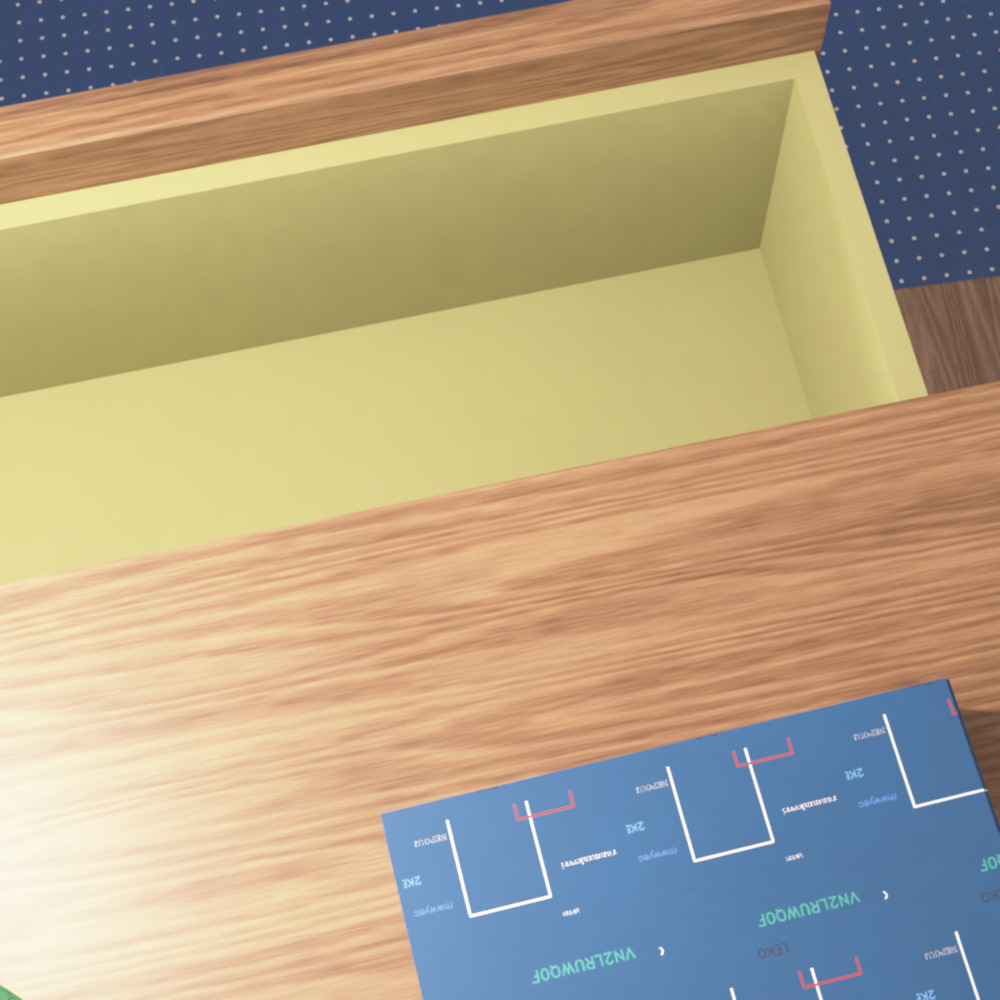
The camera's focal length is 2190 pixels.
Input: Find the distance between the surface at <820, 469> and the surface at <748, 809>. (in cm) Format: JSON
Output: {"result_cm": 9.8}
Input: Okay, how far behind the surface at <748, 809> does the surface at <989, 358> sit in cm? Format: JSON
Output: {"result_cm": 70.2}
Input: Find the depth of the surface at <820, 469>. (in cm) Format: JSON
Output: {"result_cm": 54.3}
Input: Estimate the camera's range to the surface at <678, 675>. (in cm) Format: JSON
Output: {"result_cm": 52.2}
Input: How far into the scene is the surface at <505, 650>, counting from the camera in cm? Format: JSON
Output: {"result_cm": 52.4}
Input: I'm wondering how far the surface at <989, 358> is from the surface at <678, 675>. (in cm) Format: JSON
Output: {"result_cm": 71.2}
Input: Calculate the distance from the surface at <577, 183> to the surface at <505, 650>. (in cm) Format: JSON
Output: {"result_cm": 19.0}
Input: Need the farther of the surface at <466, 766> and the surface at <577, 183> from the camera. Format: JSON
Output: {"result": "surface at <577, 183>"}
